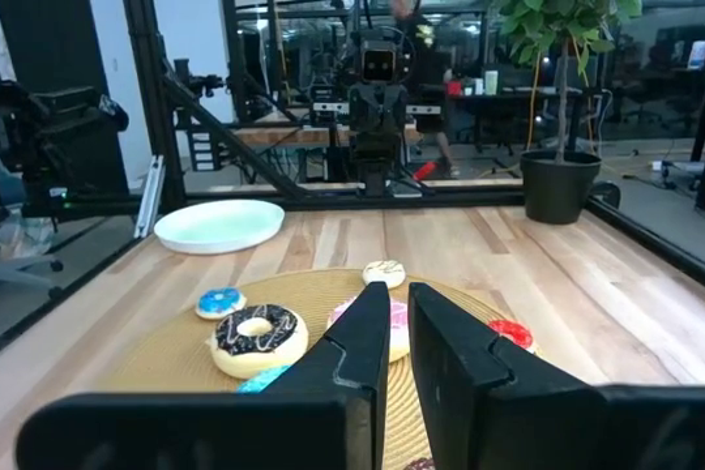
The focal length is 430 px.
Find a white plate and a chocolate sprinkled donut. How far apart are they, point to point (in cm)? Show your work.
White plate: pixel (226, 226), depth ~ 67.4 cm
Chocolate sprinkled donut: pixel (238, 344), depth ~ 33.4 cm
Offset in the image plane ~ 15.4 cm
Depth offset = 67.4 - 33.4 = 34.0 cm
Total distance = sqrt(offset in the image plane**2 + depth offset**2) = sqrt(15.4**2 + 34.0**2) = 37.3 cm
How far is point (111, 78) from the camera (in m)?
3.120
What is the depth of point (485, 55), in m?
3.933
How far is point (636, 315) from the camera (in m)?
0.420
